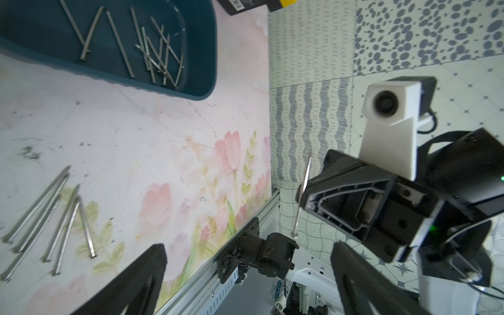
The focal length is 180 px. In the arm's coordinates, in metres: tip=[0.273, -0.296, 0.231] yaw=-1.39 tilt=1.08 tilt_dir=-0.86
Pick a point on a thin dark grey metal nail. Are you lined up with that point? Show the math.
Thin dark grey metal nail: pixel (118, 38)
Where the gripper would land if lowered vertically: (91, 198)
Gap right in the image ≈ 0.023 m
Gap up in the image ≈ 0.186 m
Image right, in the arm's axes = (cos(yaw), sin(yaw)) = (cos(-1.39), sin(-1.39)) = (0.180, -0.984)
Image up, in the arm's axes = (-sin(yaw), cos(yaw)) = (0.984, 0.180)
Move = gap right · image right + gap up · image up = 0.023 · (0.180, -0.984) + 0.186 · (0.984, 0.180) = (0.187, 0.011) m
Goal = tip + move = (0.273, -0.296) + (0.187, 0.011) = (0.460, -0.285) m
Distance to move = √(0.187² + 0.011²) = 0.187 m
Lined up (within 0.02 m)? 0.187 ≥ 0.02, so no
